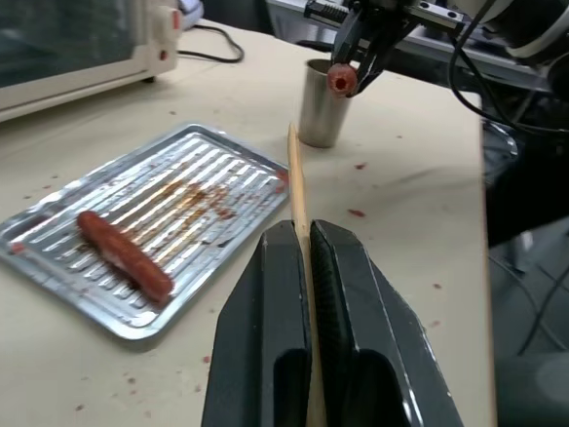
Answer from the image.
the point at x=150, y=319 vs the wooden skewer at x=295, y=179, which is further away The point at x=150, y=319
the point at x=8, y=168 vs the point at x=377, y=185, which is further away The point at x=377, y=185
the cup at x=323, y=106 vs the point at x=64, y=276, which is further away The cup at x=323, y=106
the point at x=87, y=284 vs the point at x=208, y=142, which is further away The point at x=208, y=142
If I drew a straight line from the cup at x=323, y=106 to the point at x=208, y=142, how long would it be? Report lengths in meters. 0.130 meters
